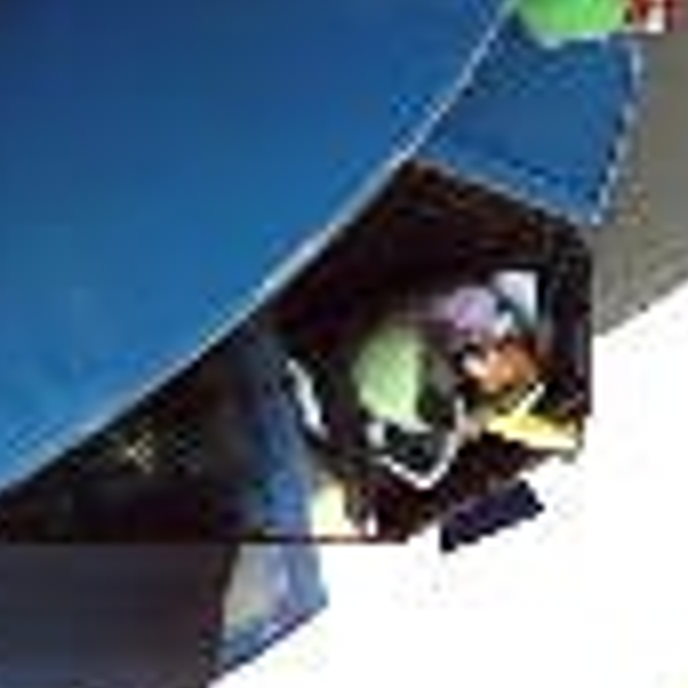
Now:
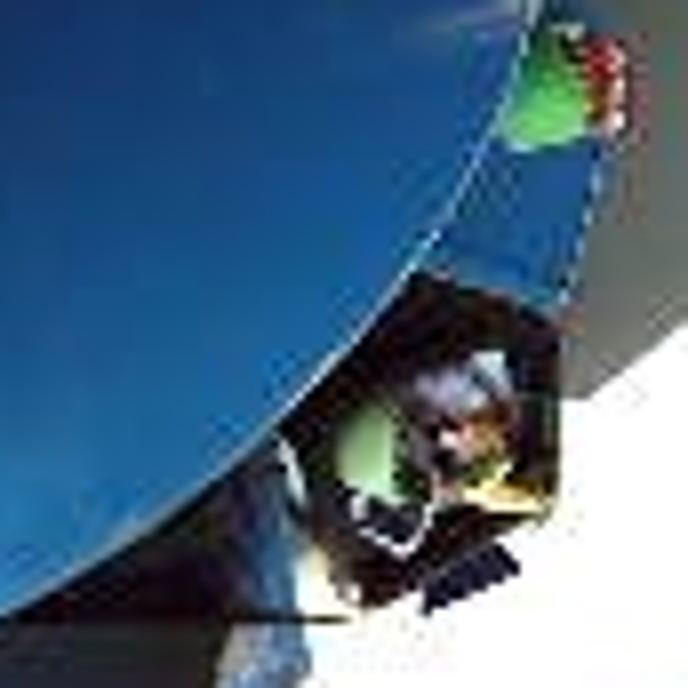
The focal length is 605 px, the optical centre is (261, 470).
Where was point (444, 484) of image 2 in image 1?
[467, 412]
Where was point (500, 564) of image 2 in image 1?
[523, 502]
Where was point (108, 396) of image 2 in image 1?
[71, 251]
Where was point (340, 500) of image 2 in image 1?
[358, 427]
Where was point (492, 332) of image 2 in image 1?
[519, 250]
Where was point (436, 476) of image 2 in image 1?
[459, 404]
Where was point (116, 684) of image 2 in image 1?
[114, 616]
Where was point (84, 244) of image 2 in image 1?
[40, 68]
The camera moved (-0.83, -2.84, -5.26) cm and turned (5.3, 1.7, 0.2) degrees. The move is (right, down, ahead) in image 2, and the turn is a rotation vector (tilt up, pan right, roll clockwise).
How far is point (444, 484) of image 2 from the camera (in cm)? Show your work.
Match in image 1: (467, 412)
Lens distortion: small
Without the rotation = (467, 412) rotated by (-5.3, -1.7, -0.2) degrees = (446, 468)
Shift in y = 468 - 484 = -16 px
Pixels from centre = 468 - 470 = -2 px
Depth = (focal length * move down - pixels from centre * move ahead) / shift = (605 * (-2.84) - (-2) * (-5.26)) / (-16) = (-1718.2 - 10.52) / (-16) = -1728.72 / (-16) = 108.0 cm
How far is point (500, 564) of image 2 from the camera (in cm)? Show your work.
Match in image 1: (523, 502)
Lens distortion: too large to triangulate
Estimated depth ≈ 146.2 cm
